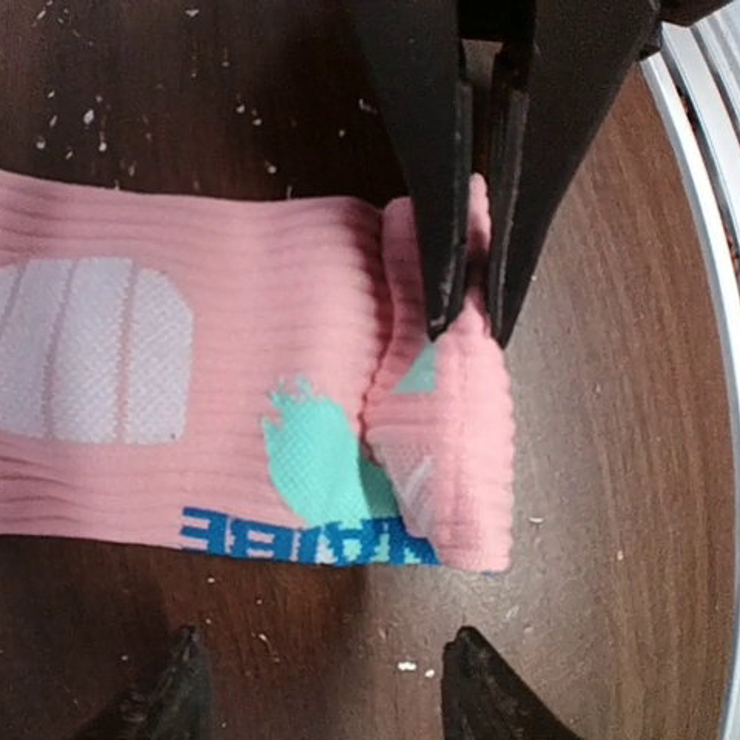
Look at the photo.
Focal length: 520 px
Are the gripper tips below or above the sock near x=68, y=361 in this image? below
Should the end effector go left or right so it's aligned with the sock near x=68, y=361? left
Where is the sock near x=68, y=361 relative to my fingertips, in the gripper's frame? left 5.8 centimetres / up 4.9 centimetres / forward 3.3 centimetres
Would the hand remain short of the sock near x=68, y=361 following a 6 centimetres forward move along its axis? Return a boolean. false
